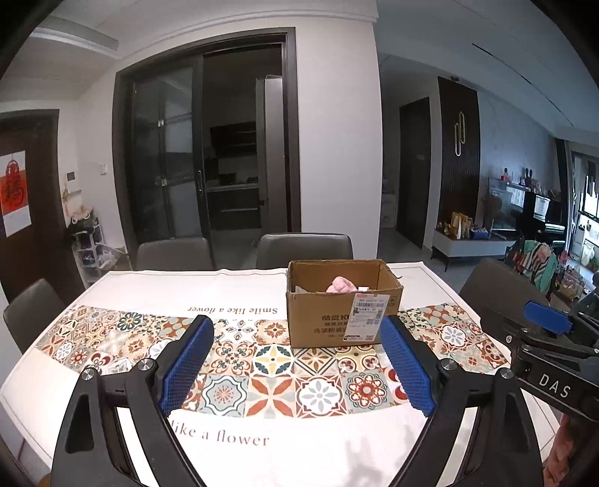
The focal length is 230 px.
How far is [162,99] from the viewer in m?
1.305

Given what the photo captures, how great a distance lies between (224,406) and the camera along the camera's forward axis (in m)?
0.343

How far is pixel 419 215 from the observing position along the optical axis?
288.4 cm

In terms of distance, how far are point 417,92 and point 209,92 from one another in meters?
3.156

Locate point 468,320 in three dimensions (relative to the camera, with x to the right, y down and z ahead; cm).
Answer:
(49.2, 18.8, 50.8)

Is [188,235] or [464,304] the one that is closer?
[464,304]

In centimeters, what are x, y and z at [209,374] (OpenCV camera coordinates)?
(-18.2, 24.9, 41.2)

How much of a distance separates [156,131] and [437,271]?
3086 mm

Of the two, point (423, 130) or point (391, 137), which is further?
point (391, 137)

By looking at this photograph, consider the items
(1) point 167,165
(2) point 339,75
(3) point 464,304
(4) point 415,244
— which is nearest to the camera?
(3) point 464,304

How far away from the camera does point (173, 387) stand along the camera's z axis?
71 millimetres

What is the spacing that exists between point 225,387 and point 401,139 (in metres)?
3.872

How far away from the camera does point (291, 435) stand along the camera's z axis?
0.960 feet

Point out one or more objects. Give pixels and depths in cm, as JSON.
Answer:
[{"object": "tablecloth", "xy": [270, 390], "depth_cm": 38.4}, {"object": "table", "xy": [337, 442], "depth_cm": 27.5}]

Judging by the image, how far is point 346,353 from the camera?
46.7 centimetres

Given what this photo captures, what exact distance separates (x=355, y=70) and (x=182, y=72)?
1326mm

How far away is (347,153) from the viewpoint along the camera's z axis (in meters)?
1.445

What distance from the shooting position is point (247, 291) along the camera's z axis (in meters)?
0.724
